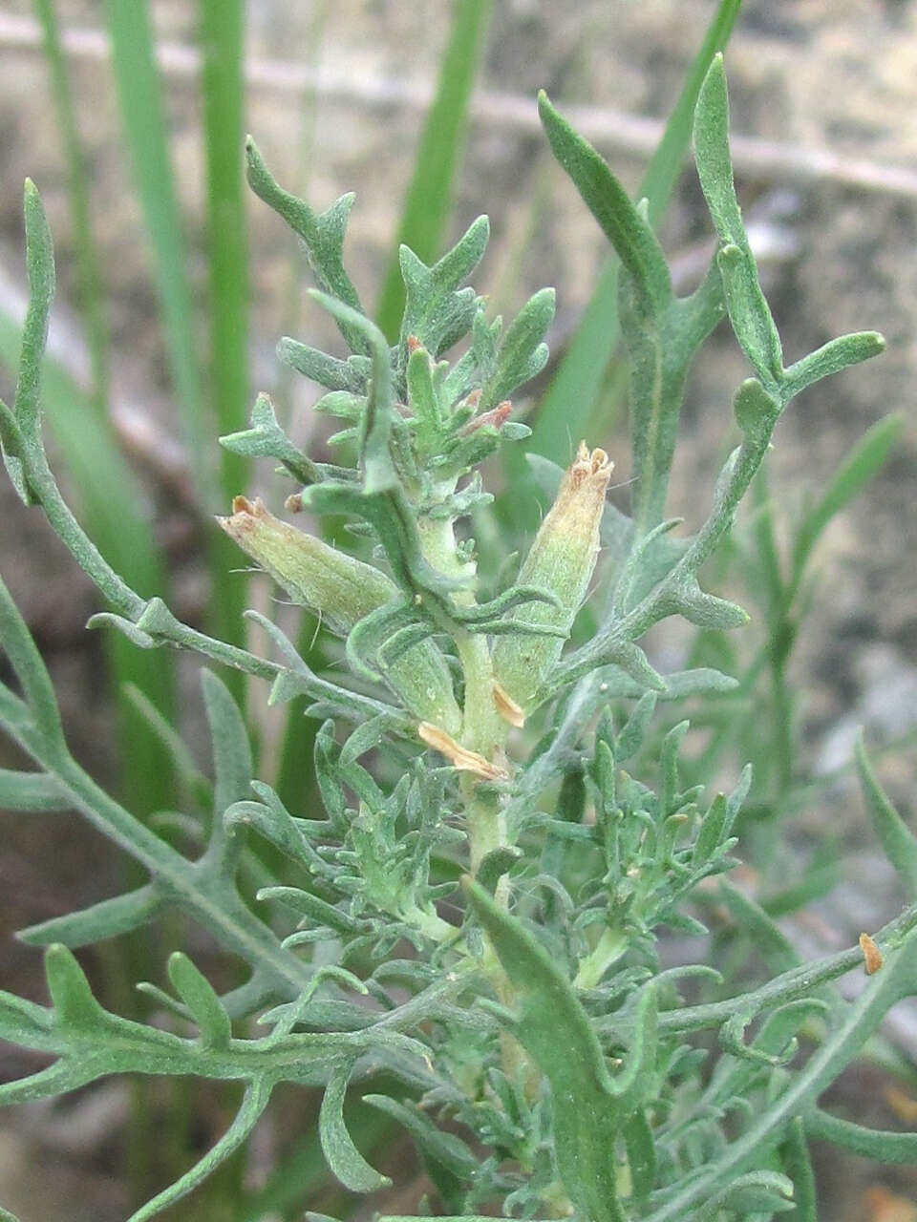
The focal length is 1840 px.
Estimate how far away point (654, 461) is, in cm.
11.6
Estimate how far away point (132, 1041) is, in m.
0.095
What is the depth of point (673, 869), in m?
0.105
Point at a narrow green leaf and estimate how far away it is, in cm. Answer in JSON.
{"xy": [734, 231], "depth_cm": 9.7}
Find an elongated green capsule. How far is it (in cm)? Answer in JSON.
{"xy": [557, 576], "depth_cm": 10.5}
